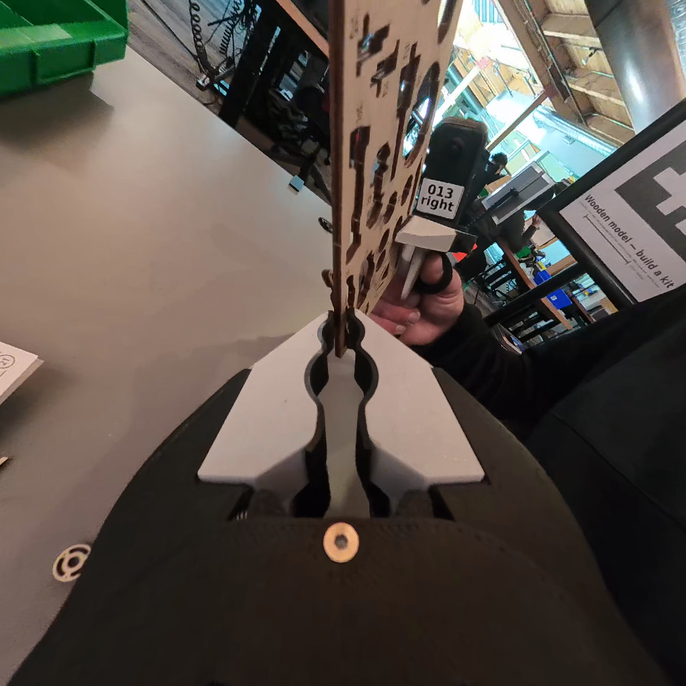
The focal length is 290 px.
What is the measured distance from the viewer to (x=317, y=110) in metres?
1.594

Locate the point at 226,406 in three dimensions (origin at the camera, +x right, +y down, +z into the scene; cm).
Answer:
(-3.3, 1.8, 8.1)

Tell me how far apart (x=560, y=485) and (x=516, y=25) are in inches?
276.37

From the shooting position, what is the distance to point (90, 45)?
0.245 metres

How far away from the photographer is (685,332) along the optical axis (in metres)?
0.238

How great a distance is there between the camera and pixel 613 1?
2688mm

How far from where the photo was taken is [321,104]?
1.565 metres

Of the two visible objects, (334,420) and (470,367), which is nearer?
(334,420)

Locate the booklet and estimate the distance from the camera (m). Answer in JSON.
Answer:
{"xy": [15, 371], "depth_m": 0.127}

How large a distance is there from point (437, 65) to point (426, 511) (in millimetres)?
160

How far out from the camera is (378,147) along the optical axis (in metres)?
0.101

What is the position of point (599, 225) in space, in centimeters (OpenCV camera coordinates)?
(41.4, -18.9, 46.5)

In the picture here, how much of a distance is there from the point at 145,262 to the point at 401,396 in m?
0.234

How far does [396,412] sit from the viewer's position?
0.079 meters

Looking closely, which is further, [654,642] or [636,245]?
[636,245]

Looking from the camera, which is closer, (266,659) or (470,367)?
(266,659)

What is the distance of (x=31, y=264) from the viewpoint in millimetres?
174

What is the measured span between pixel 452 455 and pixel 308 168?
225.3 cm

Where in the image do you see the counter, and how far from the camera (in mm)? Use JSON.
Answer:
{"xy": [167, 241], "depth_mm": 247}
